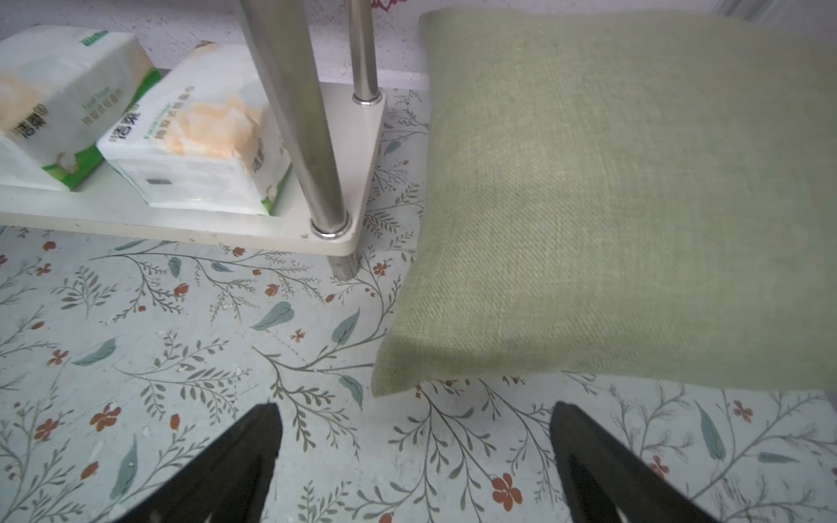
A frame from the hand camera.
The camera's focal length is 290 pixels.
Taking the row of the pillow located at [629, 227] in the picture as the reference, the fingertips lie below it.
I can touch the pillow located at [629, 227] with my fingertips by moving 11.0 cm right, 3.3 cm up and 8.0 cm forward.
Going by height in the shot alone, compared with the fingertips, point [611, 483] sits lower.
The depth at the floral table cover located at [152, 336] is 23.8 cm.
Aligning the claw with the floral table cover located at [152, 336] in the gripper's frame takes 21.4 cm left and 7.3 cm down.
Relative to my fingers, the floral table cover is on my left.
